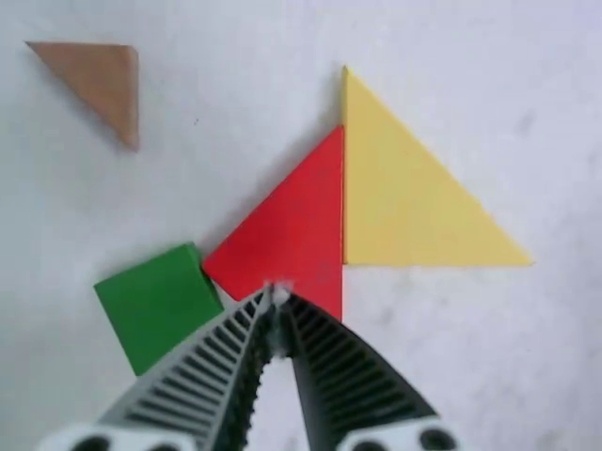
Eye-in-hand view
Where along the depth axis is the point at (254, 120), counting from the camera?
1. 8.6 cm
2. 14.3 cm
2
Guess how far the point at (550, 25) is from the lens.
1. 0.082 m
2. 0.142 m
2
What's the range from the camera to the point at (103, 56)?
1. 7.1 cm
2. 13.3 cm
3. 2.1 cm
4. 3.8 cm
2
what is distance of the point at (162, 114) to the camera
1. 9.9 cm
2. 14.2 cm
2
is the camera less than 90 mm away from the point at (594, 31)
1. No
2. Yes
1
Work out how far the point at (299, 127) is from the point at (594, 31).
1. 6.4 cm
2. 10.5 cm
2
